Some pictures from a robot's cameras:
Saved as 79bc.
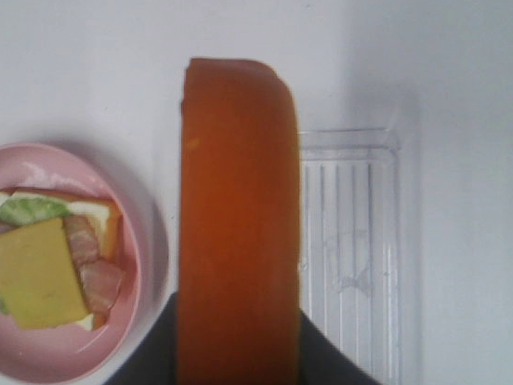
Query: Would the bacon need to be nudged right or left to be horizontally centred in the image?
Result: right
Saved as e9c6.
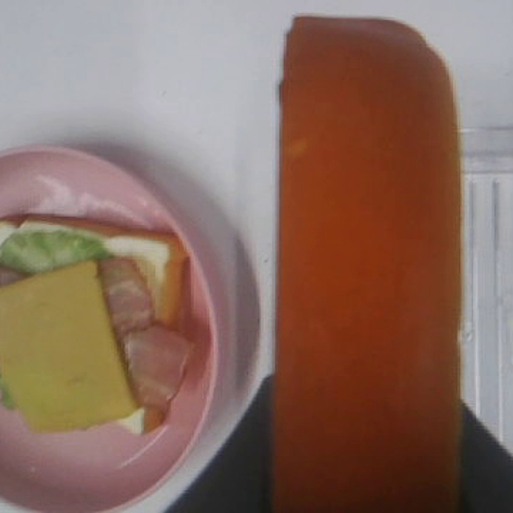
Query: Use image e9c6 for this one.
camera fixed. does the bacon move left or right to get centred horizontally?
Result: right
